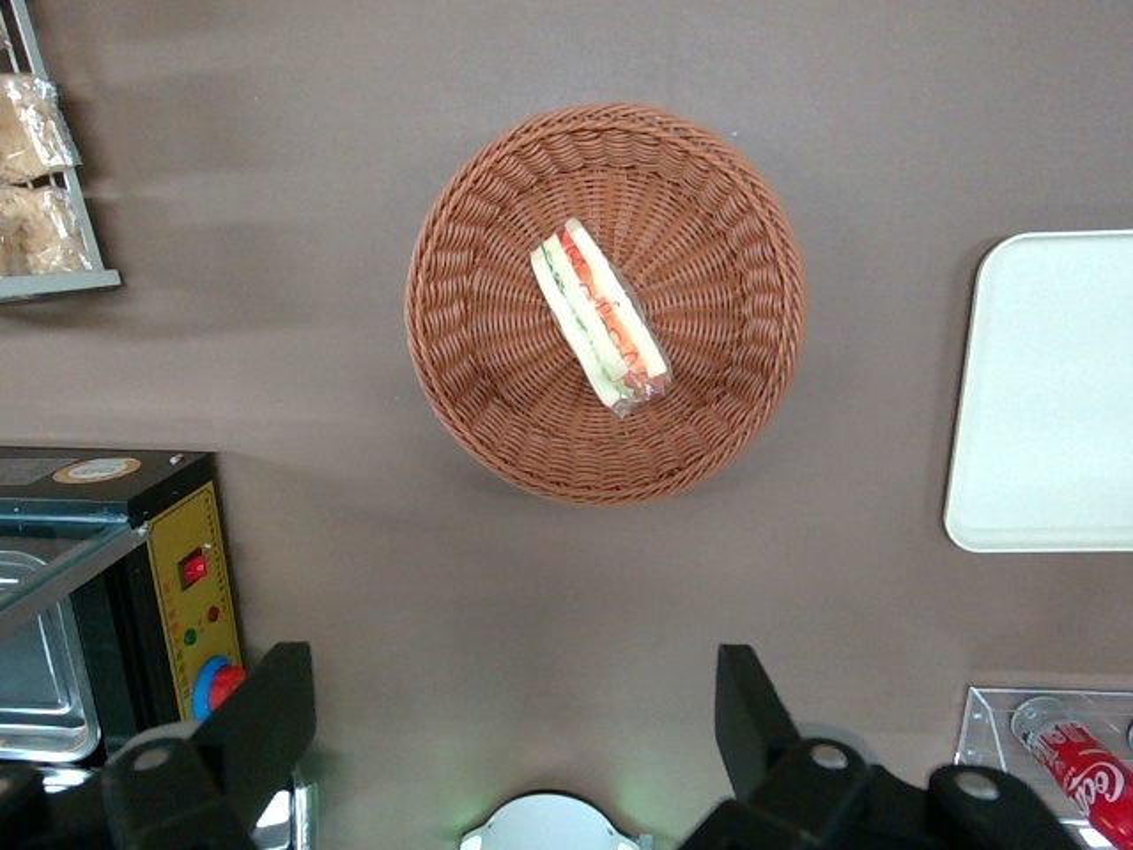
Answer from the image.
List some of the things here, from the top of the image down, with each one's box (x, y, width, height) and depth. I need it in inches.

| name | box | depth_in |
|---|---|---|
| brown wicker basket | [405, 104, 400, 401] | 20.8 |
| packaged bread | [0, 186, 92, 88] | 20.8 |
| wrapped sandwich | [531, 220, 140, 196] | 18.4 |
| white tray | [945, 230, 188, 322] | 22.4 |
| black toaster oven | [0, 448, 243, 319] | 20.0 |
| metal baking tray | [0, 551, 101, 212] | 21.6 |
| red Coca-Cola bottle | [1011, 696, 122, 154] | 22.4 |

